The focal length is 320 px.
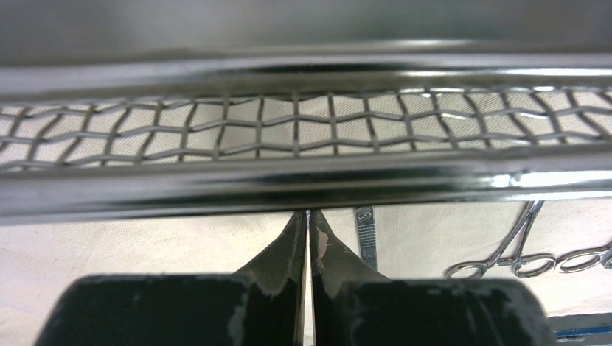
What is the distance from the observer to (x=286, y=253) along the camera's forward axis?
9.1 cm

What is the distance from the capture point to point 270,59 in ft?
0.336

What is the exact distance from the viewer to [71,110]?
0.106 metres

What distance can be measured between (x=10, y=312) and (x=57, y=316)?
28.4 cm

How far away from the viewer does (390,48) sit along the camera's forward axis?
10.2 centimetres

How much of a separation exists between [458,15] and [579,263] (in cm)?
19.5

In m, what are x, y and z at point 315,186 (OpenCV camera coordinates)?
(0.002, 0.003, 0.075)

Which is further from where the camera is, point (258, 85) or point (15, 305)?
point (15, 305)

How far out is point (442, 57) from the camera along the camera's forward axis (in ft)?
0.335

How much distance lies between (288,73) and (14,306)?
10.29 inches

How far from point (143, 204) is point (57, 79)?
0.060 m

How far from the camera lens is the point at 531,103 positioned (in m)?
0.107

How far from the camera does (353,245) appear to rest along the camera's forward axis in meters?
0.174

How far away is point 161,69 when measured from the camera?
4.07 inches

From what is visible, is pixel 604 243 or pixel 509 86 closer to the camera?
pixel 509 86

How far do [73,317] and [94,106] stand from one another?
0.099 metres

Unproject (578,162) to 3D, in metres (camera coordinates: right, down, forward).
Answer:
(0.065, -0.003, 0.074)

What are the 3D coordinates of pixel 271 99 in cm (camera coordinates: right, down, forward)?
(-1.2, -2.5, 11.0)

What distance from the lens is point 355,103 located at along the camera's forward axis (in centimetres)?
11.2

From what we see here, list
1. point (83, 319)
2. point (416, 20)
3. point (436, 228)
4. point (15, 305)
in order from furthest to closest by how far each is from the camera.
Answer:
point (15, 305), point (436, 228), point (416, 20), point (83, 319)

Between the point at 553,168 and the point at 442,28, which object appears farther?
the point at 442,28

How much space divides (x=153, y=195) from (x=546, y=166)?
0.306ft

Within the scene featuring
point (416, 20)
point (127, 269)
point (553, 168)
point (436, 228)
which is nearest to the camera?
point (553, 168)
